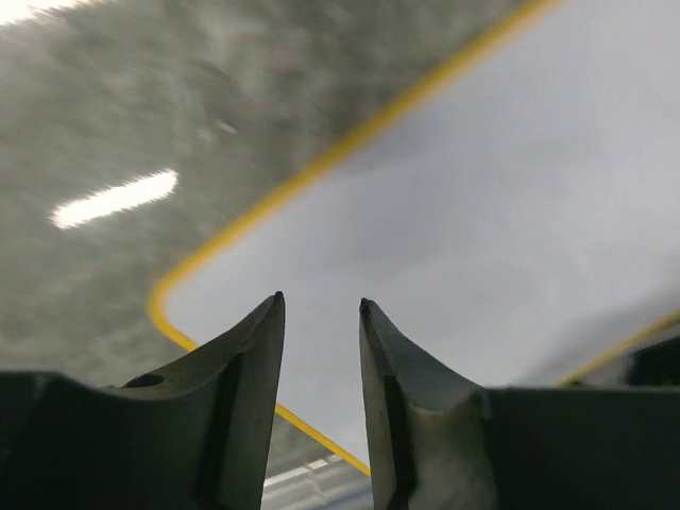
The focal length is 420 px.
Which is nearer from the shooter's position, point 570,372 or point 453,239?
point 453,239

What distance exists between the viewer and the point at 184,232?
207 millimetres

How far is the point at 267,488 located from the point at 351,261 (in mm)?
216

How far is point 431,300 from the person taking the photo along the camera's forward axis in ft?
0.878

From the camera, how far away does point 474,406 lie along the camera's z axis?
39 mm

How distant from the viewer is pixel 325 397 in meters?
0.293

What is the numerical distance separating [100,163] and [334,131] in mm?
105

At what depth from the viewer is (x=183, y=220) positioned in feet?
0.666

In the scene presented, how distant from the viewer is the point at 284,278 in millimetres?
234

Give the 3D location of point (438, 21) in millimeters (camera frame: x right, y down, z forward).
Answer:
(44, -104, 182)

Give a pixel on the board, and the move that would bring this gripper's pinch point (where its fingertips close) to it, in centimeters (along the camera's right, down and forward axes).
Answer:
[478,213], offset (8.7, -4.4, 9.1)

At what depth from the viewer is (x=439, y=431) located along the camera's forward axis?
4.5cm

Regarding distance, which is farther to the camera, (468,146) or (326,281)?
(326,281)

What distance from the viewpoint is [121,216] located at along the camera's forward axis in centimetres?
19.5

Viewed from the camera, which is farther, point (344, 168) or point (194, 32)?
point (344, 168)

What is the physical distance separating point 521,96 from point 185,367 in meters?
0.204

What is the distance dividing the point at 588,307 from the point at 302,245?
0.741ft

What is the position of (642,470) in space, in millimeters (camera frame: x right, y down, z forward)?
(22, 15, 30)
